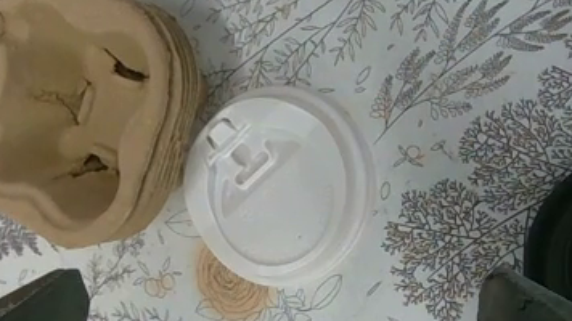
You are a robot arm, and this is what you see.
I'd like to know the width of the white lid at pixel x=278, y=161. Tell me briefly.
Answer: 0.082 meters, roughly.
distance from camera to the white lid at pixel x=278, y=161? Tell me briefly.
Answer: The depth is 0.301 meters.
